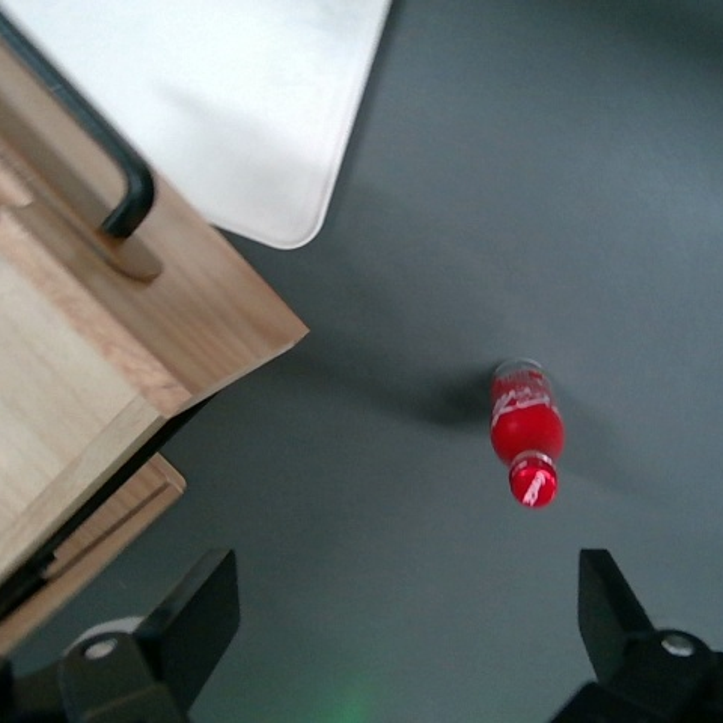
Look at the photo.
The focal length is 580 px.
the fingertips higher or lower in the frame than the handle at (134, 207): lower
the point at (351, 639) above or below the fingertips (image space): below
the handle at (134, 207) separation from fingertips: 18.1cm
